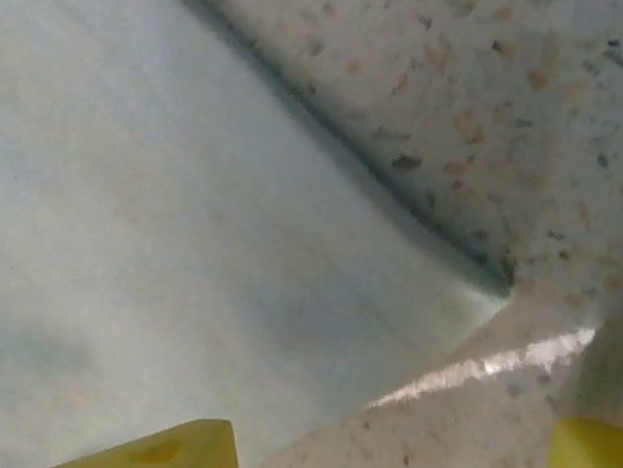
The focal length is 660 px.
**What depth would a depth sensor at the camera report for the spot at x=476, y=141? Round it. Don't use digits.**
Eight centimetres.

**What depth would a depth sensor at the camera report for the spot at x=419, y=61? Round it. Don't use digits.**
Eight centimetres.

**What depth would a depth sensor at the camera report for the spot at x=14, y=16? Round it. Don't use digits.**
Ten centimetres.

**What depth would a depth sensor at the camera report for the spot at x=478, y=127? Round it. Don't use digits.**
Eight centimetres.

**What depth would a depth sensor at the camera report for the spot at x=583, y=296? Round it. Don't use digits.**
Eight centimetres.

**What depth would a depth sensor at the camera report for the spot at x=88, y=310? Round it. Don't use digits.**
Thirteen centimetres.

**How far back from the lens is the spot at x=503, y=374? Round it. Don't use digits.**
Nine centimetres.

